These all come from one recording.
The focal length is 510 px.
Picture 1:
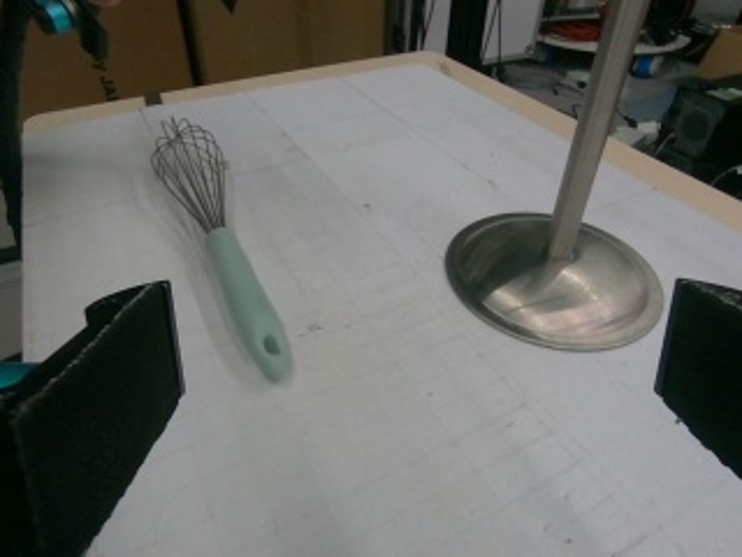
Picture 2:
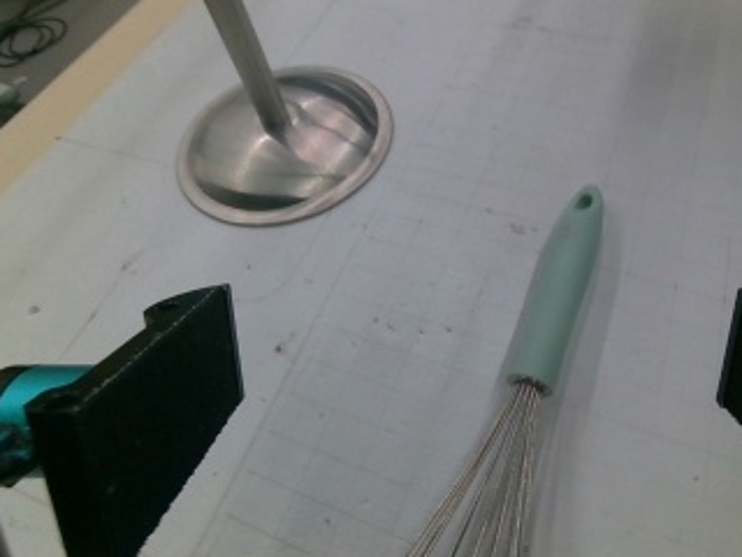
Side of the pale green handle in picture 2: right.
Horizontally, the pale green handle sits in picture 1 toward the left.
